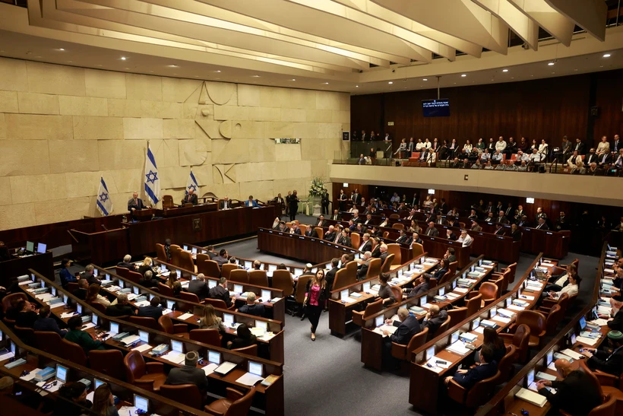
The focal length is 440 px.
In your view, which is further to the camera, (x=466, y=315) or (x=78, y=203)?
(x=78, y=203)

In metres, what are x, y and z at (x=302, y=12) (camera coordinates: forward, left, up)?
(9.25, 0.18, 4.09)

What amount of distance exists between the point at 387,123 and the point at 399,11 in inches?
600

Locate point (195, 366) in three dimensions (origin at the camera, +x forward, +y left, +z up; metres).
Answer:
(5.21, 1.37, -1.87)

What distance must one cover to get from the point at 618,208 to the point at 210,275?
13.8m

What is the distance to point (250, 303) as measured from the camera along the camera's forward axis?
7.34 m

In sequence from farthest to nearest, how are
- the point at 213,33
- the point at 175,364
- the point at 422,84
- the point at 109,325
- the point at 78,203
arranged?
1. the point at 422,84
2. the point at 78,203
3. the point at 213,33
4. the point at 109,325
5. the point at 175,364

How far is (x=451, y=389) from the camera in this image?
5.61m

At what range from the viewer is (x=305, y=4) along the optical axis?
26.7 ft

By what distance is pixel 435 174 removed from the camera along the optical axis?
56.5 feet

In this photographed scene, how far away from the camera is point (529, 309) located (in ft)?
24.5

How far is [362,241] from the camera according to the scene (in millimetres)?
13172

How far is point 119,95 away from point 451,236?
11945 millimetres

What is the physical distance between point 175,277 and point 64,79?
8913 mm

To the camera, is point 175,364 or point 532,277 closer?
point 175,364

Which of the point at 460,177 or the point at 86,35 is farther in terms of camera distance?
the point at 460,177

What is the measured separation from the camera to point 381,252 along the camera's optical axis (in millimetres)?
11141

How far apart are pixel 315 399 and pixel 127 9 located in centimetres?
789

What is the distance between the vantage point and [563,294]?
8.23 meters

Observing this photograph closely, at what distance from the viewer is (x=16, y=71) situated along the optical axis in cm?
1287

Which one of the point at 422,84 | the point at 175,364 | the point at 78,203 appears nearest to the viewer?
the point at 175,364

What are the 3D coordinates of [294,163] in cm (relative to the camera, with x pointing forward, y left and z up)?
(2116, 82, 211)

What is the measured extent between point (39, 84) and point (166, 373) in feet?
37.5
